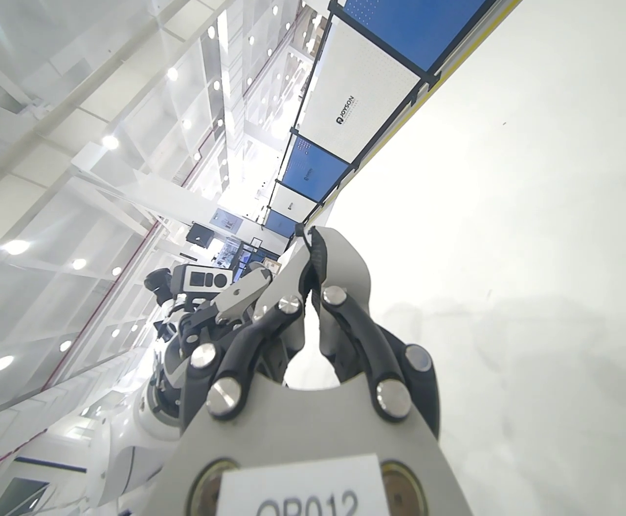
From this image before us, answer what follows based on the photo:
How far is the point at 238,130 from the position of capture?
5751mm

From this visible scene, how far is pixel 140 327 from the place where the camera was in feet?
18.220

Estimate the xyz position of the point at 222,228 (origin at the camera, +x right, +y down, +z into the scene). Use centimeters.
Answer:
(-202.6, -37.0, 468.4)

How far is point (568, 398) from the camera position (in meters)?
0.106

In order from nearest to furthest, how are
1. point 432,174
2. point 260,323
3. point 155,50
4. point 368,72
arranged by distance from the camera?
1. point 260,323
2. point 432,174
3. point 368,72
4. point 155,50

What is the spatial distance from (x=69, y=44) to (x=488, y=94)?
210.17 inches

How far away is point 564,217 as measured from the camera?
0.141 metres

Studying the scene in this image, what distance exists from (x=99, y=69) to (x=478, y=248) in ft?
18.661

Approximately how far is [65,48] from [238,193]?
11.663 ft

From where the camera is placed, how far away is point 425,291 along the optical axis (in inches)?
8.63

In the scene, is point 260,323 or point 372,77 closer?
point 260,323

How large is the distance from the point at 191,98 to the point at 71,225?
3413 millimetres

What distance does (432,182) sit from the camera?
0.291 meters

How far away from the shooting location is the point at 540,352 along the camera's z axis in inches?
4.82

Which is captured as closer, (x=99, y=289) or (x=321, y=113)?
(x=321, y=113)

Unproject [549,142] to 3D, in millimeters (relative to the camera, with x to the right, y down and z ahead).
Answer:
(179, -79, 171)

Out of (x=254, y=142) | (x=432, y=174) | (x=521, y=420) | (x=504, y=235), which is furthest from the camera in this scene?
(x=254, y=142)

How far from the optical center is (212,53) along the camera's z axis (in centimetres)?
487.5

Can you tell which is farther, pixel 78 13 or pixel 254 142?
pixel 254 142

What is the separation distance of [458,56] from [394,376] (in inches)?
102.31

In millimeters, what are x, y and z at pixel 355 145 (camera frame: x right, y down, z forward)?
(504, -1314, 2916)

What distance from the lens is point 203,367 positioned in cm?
6.7

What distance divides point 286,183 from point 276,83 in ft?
12.236
